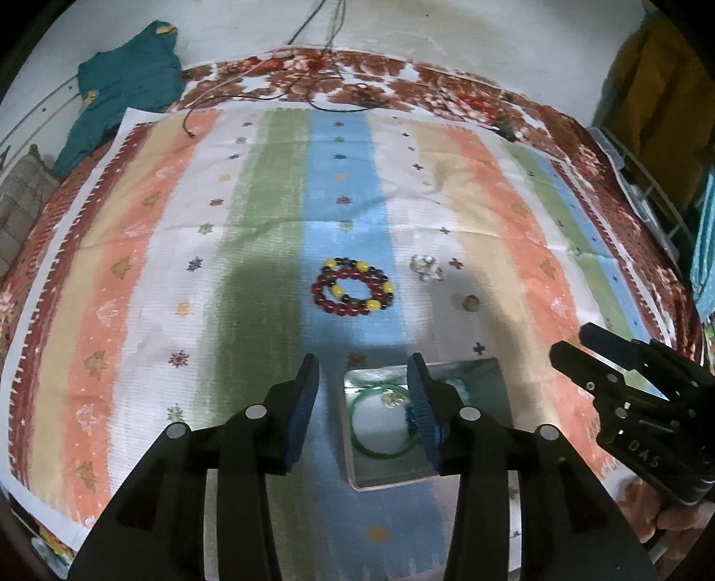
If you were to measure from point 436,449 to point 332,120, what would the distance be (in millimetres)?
606

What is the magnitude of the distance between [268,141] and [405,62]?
2.019 feet

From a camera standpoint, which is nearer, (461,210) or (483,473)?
(483,473)

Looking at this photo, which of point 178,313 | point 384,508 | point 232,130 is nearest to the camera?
point 384,508

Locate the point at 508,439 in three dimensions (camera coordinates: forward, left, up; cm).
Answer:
(6.7, -4.5, -4.4)

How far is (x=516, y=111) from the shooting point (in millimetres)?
692

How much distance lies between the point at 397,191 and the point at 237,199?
24.3 centimetres

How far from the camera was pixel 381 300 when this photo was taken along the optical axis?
309 mm

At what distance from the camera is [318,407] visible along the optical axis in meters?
0.238

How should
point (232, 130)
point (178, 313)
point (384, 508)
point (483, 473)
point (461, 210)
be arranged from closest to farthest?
1. point (483, 473)
2. point (384, 508)
3. point (178, 313)
4. point (461, 210)
5. point (232, 130)

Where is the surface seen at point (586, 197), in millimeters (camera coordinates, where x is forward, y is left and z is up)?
(608, -704, 306)

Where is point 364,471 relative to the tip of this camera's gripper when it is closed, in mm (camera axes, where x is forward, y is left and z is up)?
(83, -2, -125)

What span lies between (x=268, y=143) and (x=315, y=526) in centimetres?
56.0

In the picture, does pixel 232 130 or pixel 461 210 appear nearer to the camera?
pixel 461 210

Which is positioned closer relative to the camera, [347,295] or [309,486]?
[309,486]

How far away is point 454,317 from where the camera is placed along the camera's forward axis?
313mm

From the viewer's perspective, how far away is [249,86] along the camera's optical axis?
54.6 centimetres

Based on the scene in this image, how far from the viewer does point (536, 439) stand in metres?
0.062

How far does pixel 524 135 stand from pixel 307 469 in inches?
39.72

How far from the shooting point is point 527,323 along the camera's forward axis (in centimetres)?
32.6

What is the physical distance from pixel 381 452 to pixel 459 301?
7.77 inches

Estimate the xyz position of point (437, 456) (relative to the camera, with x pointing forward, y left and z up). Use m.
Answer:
(0.069, -0.022, -0.048)

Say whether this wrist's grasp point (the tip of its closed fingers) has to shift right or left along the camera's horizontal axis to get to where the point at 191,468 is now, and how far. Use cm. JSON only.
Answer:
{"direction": "left", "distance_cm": 4.8}

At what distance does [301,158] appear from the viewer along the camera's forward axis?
1.373 feet

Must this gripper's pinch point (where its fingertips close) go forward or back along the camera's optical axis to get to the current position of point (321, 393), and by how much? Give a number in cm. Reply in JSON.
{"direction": "forward", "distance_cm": 11.6}

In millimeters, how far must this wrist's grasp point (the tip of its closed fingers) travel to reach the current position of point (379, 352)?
153

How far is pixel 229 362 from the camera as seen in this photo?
241 mm
